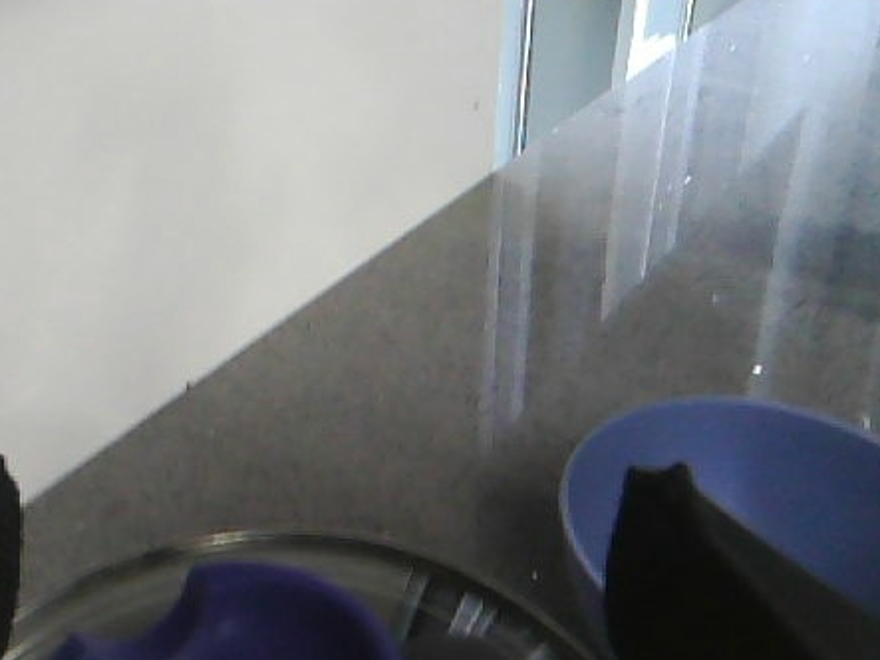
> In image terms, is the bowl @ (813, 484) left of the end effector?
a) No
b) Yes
a) No
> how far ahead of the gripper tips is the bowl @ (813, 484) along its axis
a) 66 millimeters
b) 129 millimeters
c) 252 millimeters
c) 252 millimeters
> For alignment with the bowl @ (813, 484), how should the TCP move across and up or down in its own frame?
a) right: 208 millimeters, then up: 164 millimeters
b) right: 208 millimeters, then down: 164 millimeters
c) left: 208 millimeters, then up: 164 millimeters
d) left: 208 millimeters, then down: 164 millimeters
b) right: 208 millimeters, then down: 164 millimeters
